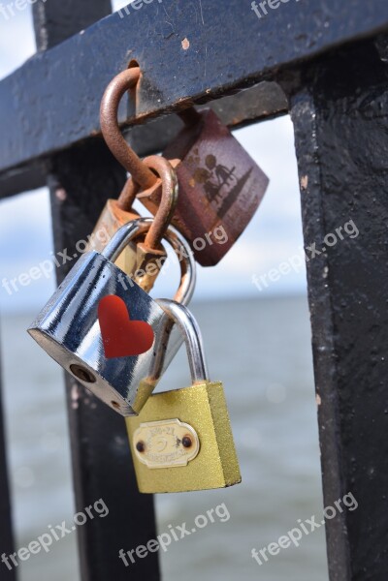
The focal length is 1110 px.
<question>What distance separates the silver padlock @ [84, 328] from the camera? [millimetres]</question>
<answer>About 370mm.</answer>
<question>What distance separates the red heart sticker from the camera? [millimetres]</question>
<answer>Roughly 371mm from the viewpoint.</answer>
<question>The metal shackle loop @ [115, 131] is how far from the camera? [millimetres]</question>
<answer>392mm, roughly.</answer>
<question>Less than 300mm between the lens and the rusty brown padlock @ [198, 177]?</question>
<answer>No.</answer>
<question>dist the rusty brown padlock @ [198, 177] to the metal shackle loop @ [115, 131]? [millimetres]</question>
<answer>Best guess: 36mm.</answer>
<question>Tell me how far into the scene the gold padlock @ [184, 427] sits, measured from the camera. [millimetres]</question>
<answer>Somewhere near 394mm.</answer>
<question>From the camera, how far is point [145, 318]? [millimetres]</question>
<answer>I'd estimate 383mm.</answer>
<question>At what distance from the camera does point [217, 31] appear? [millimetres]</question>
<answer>Depth: 371mm.</answer>
